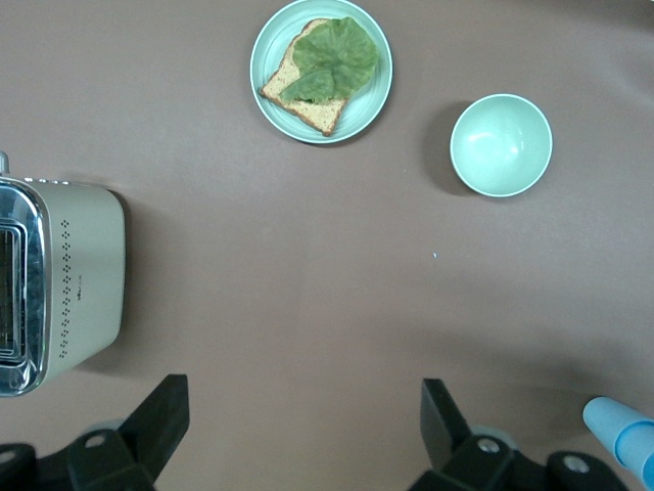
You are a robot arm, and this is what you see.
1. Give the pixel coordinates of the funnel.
This image doesn't seem to have a funnel in it.
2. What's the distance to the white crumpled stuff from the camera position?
This photo doesn't show any white crumpled stuff.
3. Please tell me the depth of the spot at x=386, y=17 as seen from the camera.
22 inches
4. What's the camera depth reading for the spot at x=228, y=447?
25 inches
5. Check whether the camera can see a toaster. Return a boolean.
true
